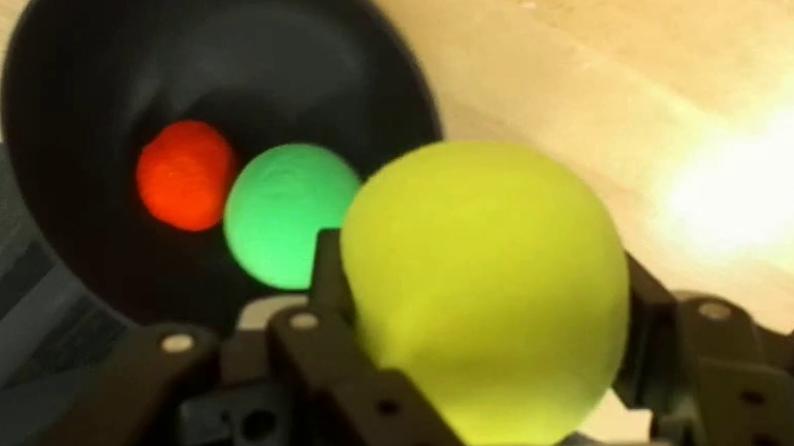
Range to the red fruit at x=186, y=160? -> 0.300 meters
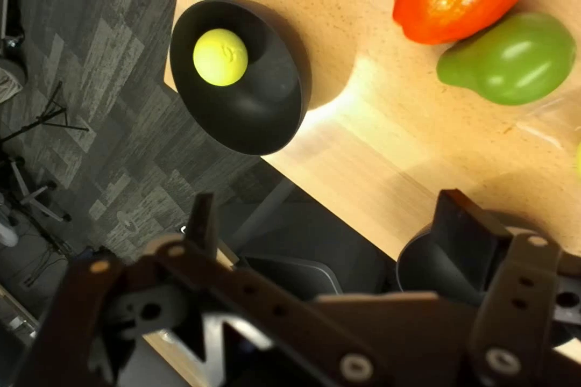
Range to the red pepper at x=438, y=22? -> 0.284 meters
